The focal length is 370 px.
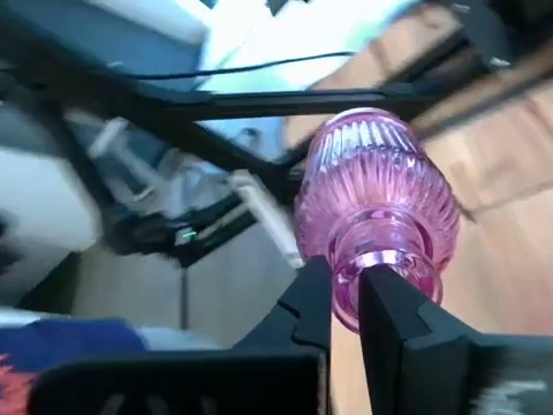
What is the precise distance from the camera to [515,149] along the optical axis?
356mm

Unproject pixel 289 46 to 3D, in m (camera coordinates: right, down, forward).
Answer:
(0.027, -0.312, 0.726)

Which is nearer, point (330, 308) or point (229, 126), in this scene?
point (330, 308)

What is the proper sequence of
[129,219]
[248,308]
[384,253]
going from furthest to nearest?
[248,308] > [129,219] > [384,253]

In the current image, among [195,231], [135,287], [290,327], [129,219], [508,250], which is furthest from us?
[135,287]

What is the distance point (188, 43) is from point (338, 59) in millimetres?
3038

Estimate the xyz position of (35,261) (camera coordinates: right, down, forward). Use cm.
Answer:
(-222.1, 49.5, 361.1)

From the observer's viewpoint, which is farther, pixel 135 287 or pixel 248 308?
pixel 135 287

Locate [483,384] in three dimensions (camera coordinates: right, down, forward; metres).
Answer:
(0.020, 0.017, 0.035)

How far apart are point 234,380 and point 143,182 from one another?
1.844 metres

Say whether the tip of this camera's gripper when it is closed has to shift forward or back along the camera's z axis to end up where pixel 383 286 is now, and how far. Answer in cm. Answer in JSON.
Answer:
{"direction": "back", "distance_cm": 2.8}

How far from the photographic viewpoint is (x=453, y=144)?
40.7 cm

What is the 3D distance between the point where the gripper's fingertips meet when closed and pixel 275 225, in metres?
0.405

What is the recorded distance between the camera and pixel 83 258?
3.616 metres

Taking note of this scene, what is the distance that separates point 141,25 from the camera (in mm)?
3043

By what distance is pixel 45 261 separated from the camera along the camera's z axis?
363.9 cm

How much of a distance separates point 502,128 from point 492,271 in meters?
0.165

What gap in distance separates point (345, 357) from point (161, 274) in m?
2.236

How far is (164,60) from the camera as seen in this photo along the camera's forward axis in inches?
121.62

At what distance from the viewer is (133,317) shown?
256.0 centimetres

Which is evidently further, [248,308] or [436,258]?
[248,308]

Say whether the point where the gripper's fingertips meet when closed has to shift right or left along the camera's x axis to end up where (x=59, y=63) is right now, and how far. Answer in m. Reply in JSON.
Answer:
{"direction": "left", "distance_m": 0.211}

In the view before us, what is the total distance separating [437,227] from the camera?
0.120 metres

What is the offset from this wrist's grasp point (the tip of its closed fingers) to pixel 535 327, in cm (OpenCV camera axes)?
(17.4, 7.1, 15.5)

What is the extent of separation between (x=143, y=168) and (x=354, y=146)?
5.588 ft

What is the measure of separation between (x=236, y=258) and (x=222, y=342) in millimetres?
417

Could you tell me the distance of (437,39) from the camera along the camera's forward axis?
466 mm
